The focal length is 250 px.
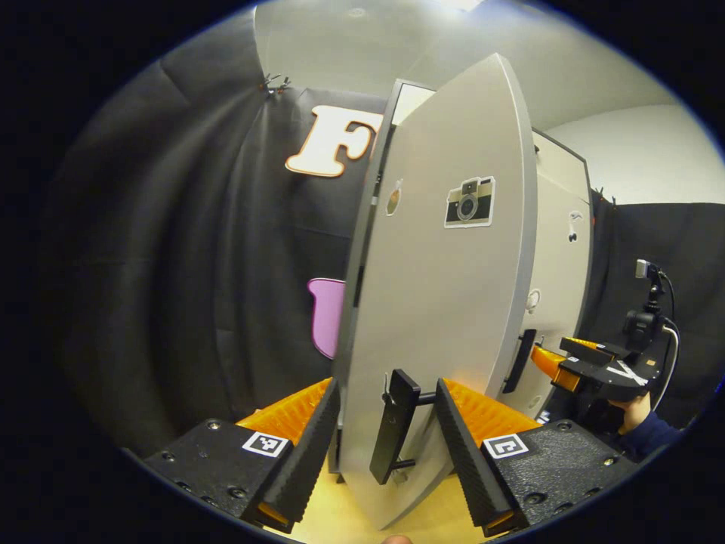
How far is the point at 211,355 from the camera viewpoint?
58.3 centimetres

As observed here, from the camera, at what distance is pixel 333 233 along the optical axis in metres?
0.678

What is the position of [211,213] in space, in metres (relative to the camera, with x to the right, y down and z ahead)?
(-0.426, -0.184, 0.564)

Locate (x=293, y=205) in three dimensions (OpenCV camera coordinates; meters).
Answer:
(-0.202, -0.214, 0.653)

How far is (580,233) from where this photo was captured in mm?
350

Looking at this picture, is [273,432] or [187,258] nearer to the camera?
[273,432]

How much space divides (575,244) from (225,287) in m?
0.869

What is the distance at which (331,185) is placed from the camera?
2.146 ft

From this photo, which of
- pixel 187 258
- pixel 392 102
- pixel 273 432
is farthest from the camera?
pixel 187 258

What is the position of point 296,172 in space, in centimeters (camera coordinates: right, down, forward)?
(-20.1, -32.8, 63.9)

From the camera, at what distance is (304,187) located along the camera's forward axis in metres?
0.647

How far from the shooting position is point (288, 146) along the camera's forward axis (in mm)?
630

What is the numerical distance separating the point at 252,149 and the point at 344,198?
0.356 meters

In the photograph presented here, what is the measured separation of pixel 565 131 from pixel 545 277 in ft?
6.274

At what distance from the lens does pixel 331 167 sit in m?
0.652

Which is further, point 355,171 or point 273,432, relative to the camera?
point 355,171

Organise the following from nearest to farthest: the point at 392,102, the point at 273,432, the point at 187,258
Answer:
the point at 273,432, the point at 392,102, the point at 187,258

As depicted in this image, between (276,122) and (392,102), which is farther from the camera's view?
(276,122)

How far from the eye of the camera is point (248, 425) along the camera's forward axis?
0.076m

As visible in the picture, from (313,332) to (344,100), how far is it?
0.873m

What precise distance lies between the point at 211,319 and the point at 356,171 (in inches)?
25.18

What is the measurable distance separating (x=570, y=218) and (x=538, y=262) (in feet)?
0.507

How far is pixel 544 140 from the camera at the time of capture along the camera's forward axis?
0.336 m
